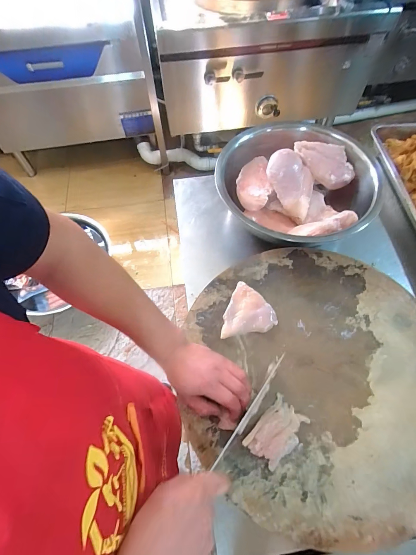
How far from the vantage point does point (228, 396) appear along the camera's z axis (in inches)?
16.60

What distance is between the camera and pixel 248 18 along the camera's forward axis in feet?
3.640

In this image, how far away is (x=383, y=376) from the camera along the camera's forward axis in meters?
0.480

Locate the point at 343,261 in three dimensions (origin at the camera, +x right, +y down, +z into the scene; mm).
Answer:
(266, -31, 577)

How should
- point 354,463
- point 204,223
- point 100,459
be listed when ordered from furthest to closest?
1. point 204,223
2. point 354,463
3. point 100,459

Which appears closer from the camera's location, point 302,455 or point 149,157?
point 302,455

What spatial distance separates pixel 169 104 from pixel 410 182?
1193mm

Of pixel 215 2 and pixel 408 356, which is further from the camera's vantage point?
pixel 215 2

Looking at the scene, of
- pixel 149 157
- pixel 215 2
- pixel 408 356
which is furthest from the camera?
pixel 149 157

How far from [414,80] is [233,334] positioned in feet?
6.366

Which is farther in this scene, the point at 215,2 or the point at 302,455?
the point at 215,2

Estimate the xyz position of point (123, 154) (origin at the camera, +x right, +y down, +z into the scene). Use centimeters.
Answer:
(-54.2, -79.0, 188.6)

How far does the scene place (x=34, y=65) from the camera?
1.438 m

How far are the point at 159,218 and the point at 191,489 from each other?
168.8cm

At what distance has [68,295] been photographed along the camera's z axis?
1.261 feet

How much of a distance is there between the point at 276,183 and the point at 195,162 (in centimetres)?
131.6

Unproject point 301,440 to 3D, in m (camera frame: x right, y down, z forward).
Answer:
(0.141, 0.245, 0.439)

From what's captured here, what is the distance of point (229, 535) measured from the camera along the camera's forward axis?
1.478ft

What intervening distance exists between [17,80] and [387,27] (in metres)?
1.721

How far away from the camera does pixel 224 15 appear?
4.180 ft

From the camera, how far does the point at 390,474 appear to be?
1.369 feet

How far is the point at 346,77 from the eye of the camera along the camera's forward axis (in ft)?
4.368

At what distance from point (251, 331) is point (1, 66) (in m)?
1.831
